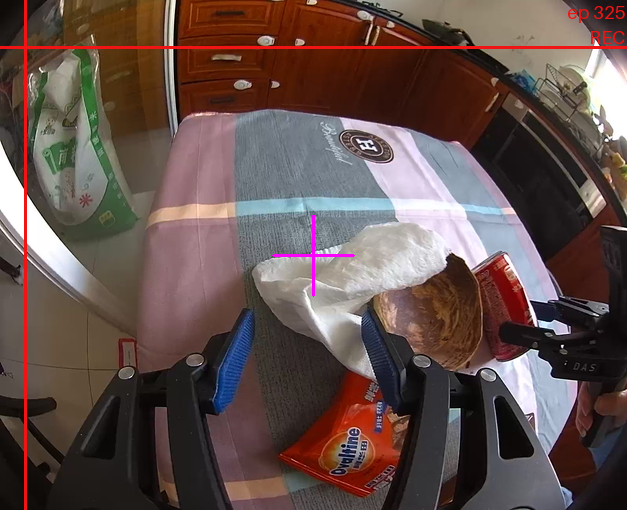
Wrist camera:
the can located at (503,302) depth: 152 mm.
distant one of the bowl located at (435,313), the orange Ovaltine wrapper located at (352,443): The bowl.
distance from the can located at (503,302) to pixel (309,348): 168 mm.
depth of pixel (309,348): 151 mm.
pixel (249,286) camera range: 165 mm.
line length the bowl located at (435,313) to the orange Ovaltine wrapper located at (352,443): 126 mm.
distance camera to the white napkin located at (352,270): 119 mm.
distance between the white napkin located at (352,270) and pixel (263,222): 103 mm.
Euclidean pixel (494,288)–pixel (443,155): 306 mm.
